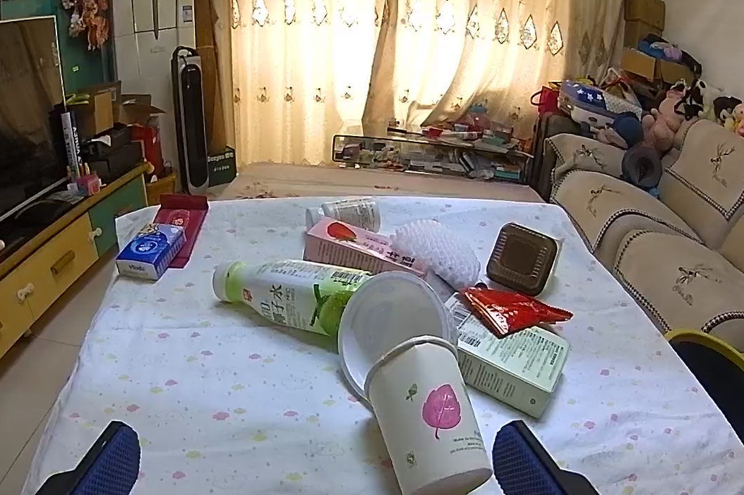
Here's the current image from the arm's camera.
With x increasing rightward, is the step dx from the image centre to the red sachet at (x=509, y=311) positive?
Yes
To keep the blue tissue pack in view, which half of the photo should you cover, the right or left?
Right
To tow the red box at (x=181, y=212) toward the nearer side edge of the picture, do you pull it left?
Yes
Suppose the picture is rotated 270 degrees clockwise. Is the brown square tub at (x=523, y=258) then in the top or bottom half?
Top
